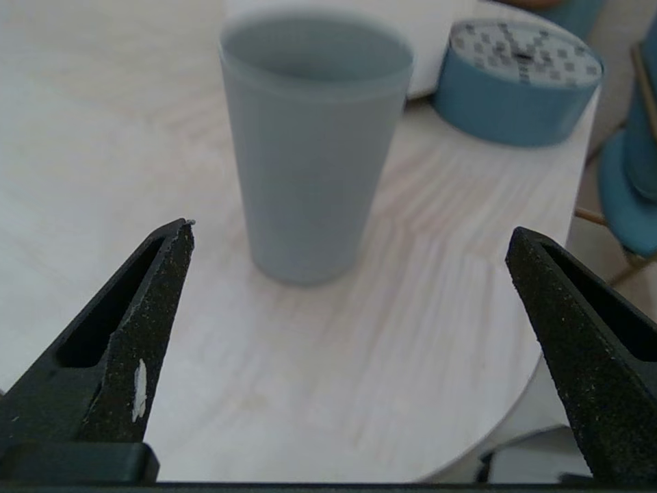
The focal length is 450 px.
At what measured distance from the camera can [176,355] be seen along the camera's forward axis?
0.710 feet

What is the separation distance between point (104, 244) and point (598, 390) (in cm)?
26.5

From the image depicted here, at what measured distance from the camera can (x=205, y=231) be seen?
0.283m

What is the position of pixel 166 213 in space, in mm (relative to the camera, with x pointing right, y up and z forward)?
(-108, 22, 293)

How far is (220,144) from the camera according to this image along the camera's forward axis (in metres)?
0.358

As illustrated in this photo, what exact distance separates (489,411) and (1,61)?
53.9cm

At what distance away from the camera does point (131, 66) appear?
0.446 meters

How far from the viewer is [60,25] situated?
50.2 centimetres

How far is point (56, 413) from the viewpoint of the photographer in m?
0.065

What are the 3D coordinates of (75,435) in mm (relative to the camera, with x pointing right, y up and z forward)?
(-36, -27, 62)

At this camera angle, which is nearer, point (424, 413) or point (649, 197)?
point (424, 413)

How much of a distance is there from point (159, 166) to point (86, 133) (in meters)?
0.083

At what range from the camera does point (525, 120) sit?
35.0 cm

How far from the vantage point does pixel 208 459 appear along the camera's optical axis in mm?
181

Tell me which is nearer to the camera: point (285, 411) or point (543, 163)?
point (285, 411)

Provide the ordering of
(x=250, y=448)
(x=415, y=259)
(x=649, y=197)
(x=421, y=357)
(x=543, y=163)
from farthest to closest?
1. (x=649, y=197)
2. (x=543, y=163)
3. (x=415, y=259)
4. (x=421, y=357)
5. (x=250, y=448)

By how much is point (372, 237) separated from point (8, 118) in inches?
12.97
